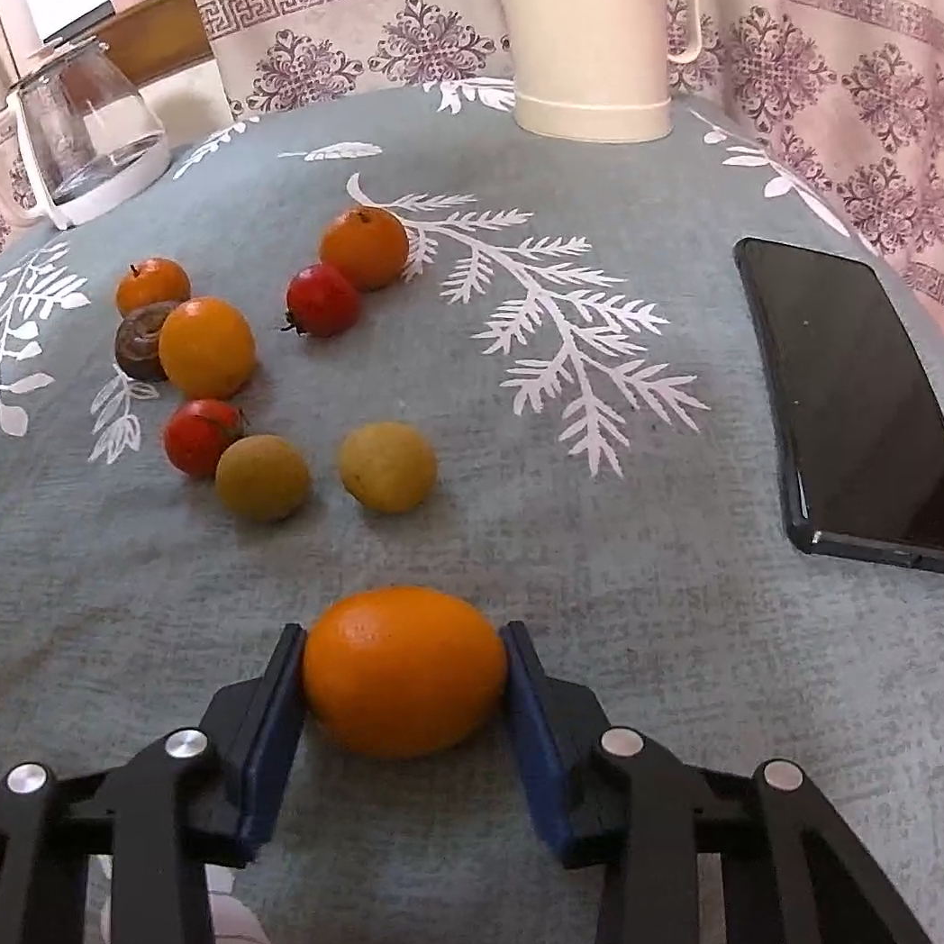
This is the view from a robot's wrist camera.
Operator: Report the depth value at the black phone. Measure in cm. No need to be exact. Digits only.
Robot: 14
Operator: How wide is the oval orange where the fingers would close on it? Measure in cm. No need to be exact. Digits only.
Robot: 4
